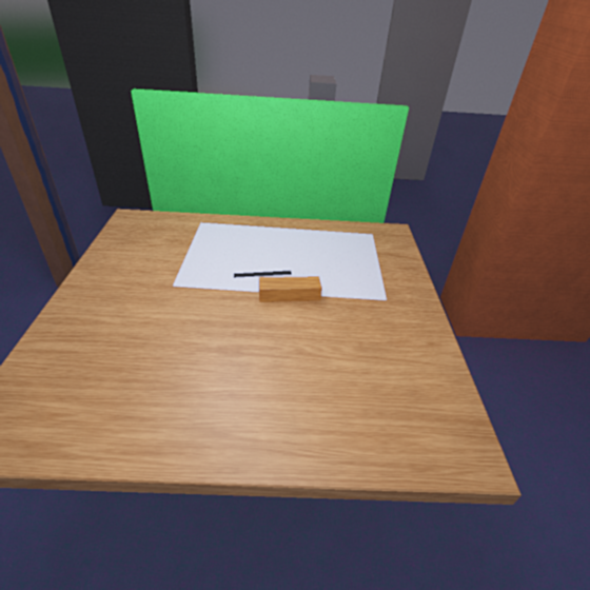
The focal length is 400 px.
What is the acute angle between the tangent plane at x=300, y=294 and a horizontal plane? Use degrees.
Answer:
89°
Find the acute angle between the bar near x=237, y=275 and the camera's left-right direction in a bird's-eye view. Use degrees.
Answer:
10°
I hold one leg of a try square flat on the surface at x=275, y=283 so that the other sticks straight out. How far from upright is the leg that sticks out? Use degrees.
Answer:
2°
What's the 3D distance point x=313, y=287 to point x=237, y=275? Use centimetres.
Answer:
16 centimeters
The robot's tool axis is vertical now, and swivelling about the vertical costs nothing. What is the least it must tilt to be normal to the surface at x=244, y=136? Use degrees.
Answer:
90°
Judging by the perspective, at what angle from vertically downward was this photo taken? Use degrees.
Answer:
51°
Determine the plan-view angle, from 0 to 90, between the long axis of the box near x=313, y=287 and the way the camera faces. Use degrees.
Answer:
81°
